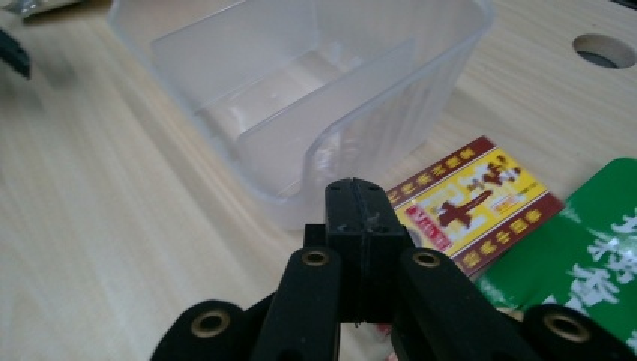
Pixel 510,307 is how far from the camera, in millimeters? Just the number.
154

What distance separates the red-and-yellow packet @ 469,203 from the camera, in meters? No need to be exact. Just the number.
0.17

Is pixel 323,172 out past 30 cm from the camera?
no

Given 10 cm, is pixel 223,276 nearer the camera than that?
no

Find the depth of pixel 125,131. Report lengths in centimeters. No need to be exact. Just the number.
24

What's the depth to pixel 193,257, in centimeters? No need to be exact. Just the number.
19

